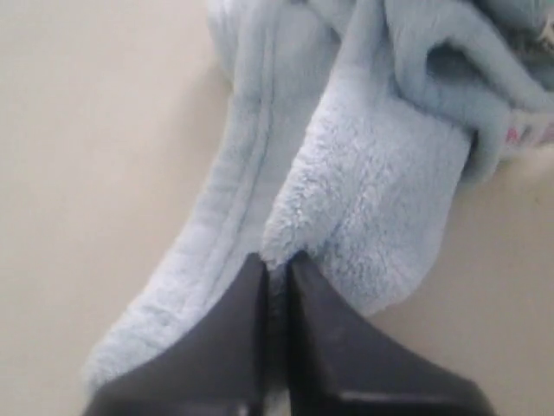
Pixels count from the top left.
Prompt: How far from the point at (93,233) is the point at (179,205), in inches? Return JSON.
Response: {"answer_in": 1.9}

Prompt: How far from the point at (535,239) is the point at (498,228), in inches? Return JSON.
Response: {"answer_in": 0.6}

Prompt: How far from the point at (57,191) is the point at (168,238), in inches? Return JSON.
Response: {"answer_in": 3.3}

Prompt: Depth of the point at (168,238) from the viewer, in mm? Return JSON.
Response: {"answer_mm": 225}

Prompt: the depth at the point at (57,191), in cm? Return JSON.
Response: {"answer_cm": 25.5}

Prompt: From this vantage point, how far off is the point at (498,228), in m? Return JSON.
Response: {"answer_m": 0.205}

